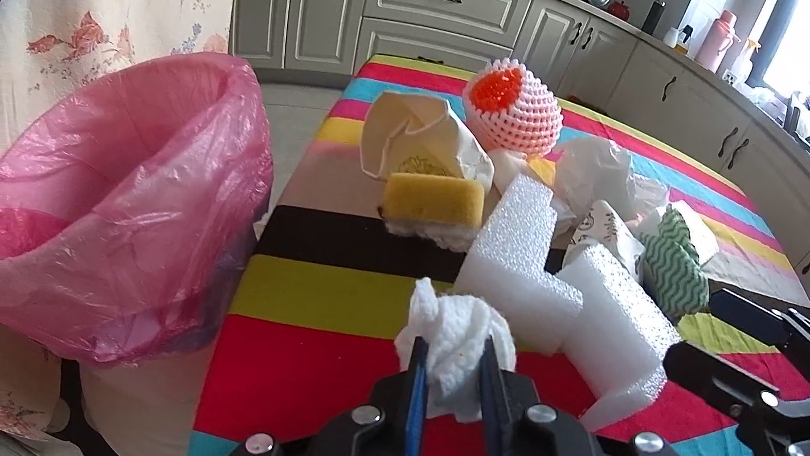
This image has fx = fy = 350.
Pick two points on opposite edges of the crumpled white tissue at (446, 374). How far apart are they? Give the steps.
Actual size ≈ 4.7 cm
Edge pixels: (430, 418), (476, 297)
Size in pixels = √((476 − 430)² + (418 − 297)²) = 129 px
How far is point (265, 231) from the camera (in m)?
0.20
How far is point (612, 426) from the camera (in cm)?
17.5
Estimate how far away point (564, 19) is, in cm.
131.3
